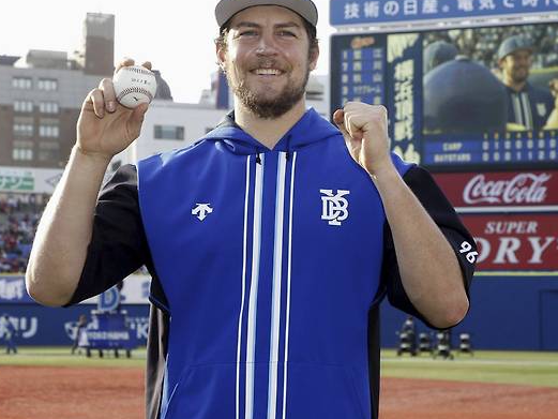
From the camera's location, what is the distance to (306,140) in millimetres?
3140

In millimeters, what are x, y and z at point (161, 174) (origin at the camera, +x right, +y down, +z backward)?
(-339, -102, -3166)

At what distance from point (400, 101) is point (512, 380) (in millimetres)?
13647

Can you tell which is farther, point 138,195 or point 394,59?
point 394,59

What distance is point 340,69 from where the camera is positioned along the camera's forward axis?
34755 mm

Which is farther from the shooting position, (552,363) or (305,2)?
(552,363)

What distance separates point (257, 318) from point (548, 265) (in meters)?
35.0

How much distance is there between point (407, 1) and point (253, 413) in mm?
34283

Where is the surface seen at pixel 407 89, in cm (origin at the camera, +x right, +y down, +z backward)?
(397, -371, -3407)

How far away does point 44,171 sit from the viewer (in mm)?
53432

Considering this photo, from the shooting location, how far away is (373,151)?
115 inches

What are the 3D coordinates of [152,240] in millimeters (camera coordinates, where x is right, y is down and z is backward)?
(-353, 87, -3074)

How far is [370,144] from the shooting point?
9.60 feet

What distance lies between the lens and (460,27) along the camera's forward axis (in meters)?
34.8

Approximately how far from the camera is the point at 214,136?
10.5 ft

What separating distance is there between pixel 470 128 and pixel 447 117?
2.58 feet

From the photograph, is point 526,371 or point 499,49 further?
point 499,49

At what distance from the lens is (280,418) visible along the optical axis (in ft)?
9.34

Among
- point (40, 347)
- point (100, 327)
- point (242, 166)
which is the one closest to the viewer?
point (242, 166)

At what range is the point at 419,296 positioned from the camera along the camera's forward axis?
2.92m

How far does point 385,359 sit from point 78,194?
29.9m

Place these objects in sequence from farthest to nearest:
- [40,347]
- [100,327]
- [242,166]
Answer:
[40,347], [100,327], [242,166]

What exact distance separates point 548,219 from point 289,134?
3409cm
